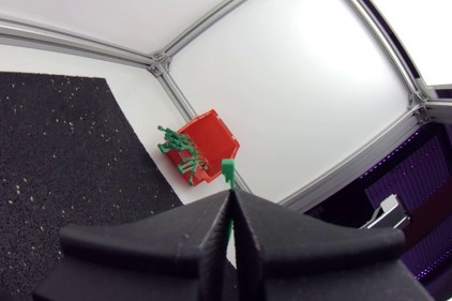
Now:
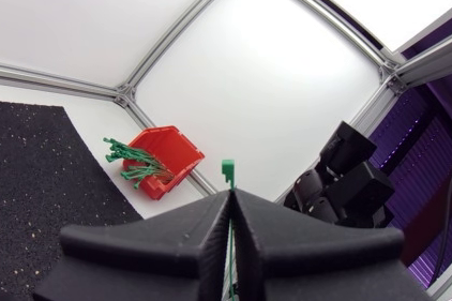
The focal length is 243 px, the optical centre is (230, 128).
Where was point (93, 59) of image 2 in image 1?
[138, 25]
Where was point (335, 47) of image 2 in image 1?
[377, 64]
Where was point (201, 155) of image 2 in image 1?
[237, 144]
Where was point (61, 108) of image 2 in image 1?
[103, 80]
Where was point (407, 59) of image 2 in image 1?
[439, 97]
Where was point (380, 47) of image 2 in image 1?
[417, 76]
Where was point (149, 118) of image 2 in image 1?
[182, 92]
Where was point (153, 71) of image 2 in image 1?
[193, 44]
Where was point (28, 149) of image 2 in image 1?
[76, 137]
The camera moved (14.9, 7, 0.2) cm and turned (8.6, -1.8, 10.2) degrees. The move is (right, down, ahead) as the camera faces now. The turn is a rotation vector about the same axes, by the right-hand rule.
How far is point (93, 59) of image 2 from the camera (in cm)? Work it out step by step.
In image 1: (138, 25)
Lens distortion: too large to triangulate
Depth ≈ 66.9 cm
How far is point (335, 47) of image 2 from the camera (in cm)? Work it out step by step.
In image 1: (377, 64)
Lens distortion: too large to triangulate
Depth ≈ 75.7 cm
